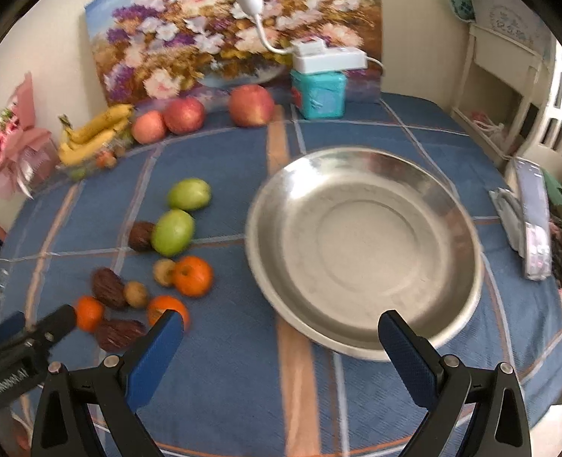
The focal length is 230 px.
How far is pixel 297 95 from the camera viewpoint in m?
0.35

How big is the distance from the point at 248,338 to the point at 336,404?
3.60 inches

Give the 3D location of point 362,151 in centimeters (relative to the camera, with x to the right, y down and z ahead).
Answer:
(9.8, -9.5, 25.6)

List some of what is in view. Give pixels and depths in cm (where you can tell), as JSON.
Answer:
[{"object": "empty steel plate", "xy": [363, 246], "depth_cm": 21.8}, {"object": "phone", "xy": [532, 227]}]

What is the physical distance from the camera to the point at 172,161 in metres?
0.32

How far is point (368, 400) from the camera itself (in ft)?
0.44

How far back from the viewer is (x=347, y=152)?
10.17 inches

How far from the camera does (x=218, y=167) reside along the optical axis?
0.974ft

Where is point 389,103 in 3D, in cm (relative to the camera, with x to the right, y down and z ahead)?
(23.1, -27.3, 40.7)

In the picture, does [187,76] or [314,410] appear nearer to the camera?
[314,410]

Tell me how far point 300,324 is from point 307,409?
0.239 ft

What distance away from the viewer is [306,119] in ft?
1.19

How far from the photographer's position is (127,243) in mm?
244

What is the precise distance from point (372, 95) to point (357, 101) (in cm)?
3.6

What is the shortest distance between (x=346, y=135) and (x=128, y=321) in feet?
1.20

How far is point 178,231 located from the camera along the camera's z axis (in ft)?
0.70

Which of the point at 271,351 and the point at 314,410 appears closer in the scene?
the point at 314,410

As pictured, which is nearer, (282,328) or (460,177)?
(282,328)
